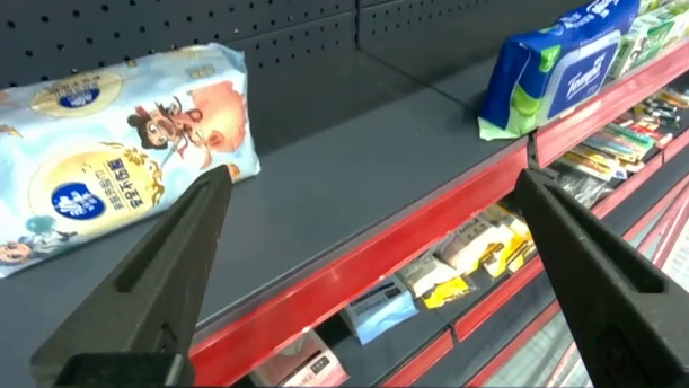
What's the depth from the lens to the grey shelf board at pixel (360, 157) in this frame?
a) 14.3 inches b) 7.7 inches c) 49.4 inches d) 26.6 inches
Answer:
a)
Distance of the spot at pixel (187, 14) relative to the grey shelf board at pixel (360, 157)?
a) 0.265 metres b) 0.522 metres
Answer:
a)
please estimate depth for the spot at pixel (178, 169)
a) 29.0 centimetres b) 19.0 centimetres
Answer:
a)
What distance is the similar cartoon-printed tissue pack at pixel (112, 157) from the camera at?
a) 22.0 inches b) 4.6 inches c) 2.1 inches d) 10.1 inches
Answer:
d)
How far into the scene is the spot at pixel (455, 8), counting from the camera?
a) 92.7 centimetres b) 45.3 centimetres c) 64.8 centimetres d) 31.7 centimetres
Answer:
c)
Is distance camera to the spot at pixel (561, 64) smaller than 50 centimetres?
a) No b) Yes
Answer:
b)
